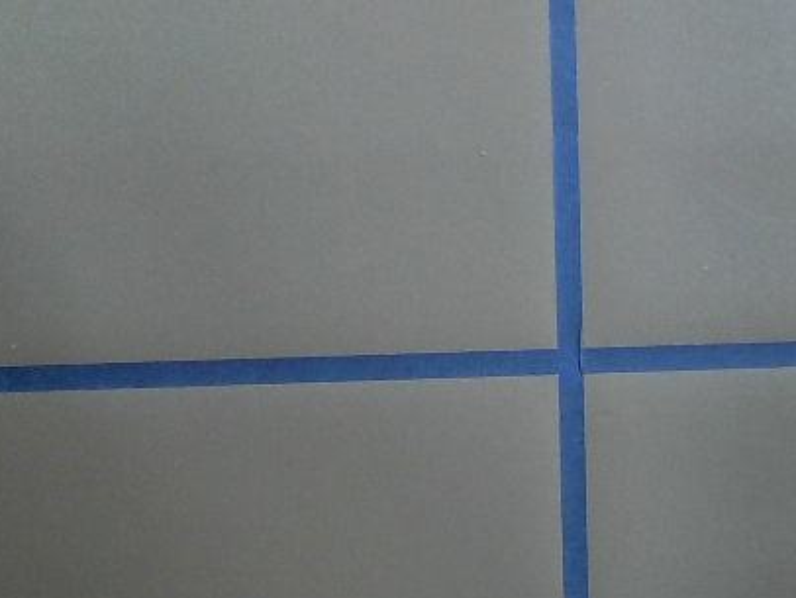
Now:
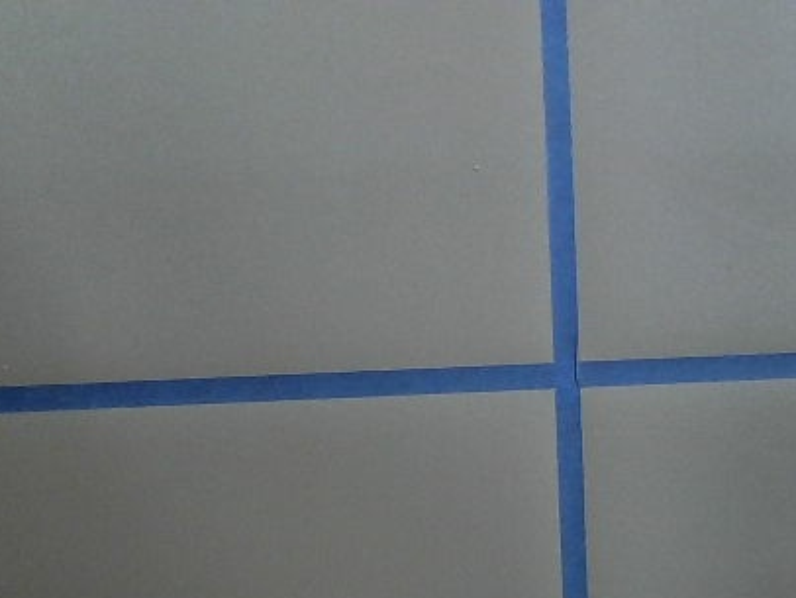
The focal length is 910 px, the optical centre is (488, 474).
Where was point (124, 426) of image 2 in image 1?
[130, 407]
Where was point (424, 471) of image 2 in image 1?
[427, 455]
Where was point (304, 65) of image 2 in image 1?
[313, 49]
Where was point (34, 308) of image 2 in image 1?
[41, 289]
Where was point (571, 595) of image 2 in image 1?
[572, 579]
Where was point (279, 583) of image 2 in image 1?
[282, 564]
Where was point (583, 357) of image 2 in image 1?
[587, 344]
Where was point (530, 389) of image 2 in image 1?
[533, 374]
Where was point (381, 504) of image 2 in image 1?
[384, 488]
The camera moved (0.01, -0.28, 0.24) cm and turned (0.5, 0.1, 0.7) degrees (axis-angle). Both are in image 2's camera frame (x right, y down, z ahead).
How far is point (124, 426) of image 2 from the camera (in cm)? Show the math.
In image 1: (130, 407)
Lens distortion: small
Corrected for the turn = (130, 407) rotated by (-0.5, -0.1, -0.7) degrees = (128, 419)
Disparity in y = 419 − 426 = -7 px, too small to triangulate
Depth by eye ≈ 35.0 cm
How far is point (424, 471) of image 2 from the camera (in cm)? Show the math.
In image 1: (427, 455)
Lens distortion: small
Corrected for the turn = (427, 455) rotated by (-0.5, -0.1, -0.7) degrees = (425, 464)
Disparity in y = 464 − 471 = -7 px, too small to triangulate
Depth by eye ≈ 35.4 cm
